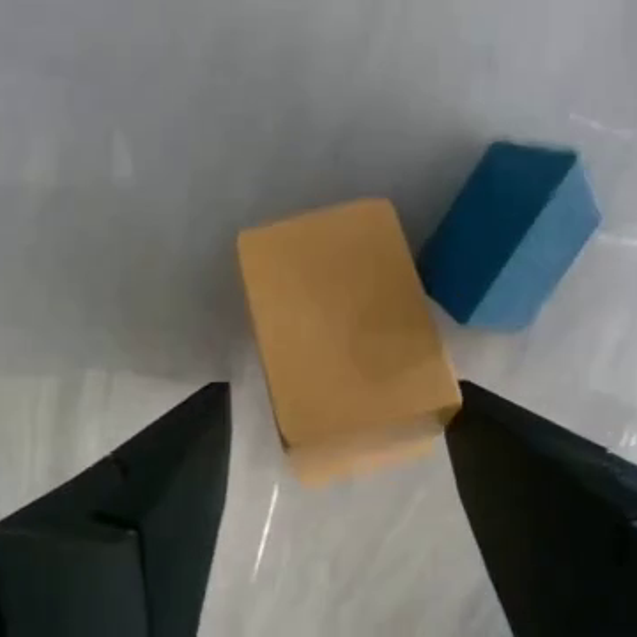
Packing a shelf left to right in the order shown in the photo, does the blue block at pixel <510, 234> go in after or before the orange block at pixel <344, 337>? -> after
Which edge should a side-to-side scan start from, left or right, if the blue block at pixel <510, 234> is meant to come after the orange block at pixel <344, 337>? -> left
